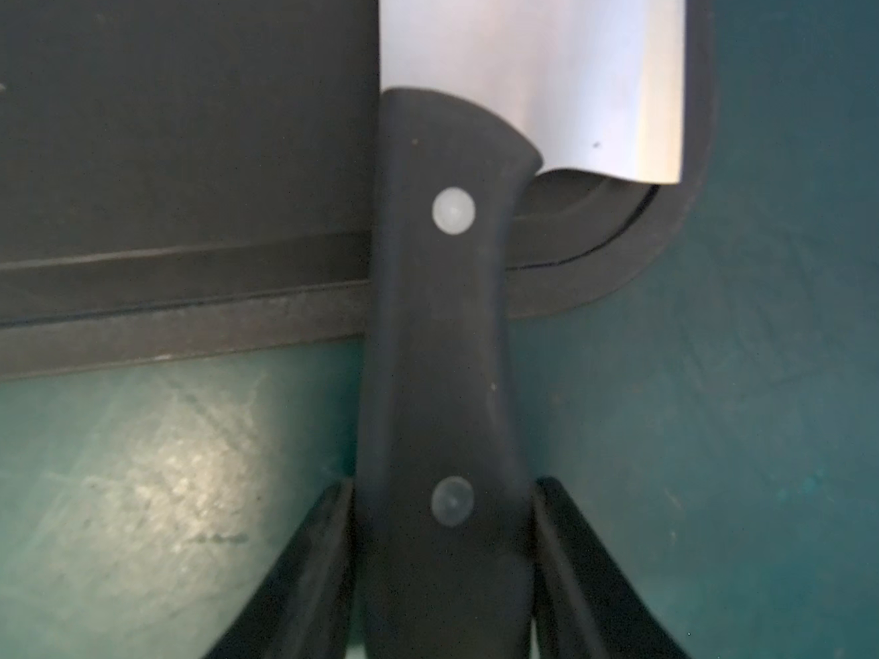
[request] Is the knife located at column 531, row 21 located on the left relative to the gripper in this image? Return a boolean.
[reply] false
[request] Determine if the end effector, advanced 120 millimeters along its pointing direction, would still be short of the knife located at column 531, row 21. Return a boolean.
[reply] false
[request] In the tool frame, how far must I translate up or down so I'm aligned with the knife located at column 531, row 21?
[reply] up 89 millimeters
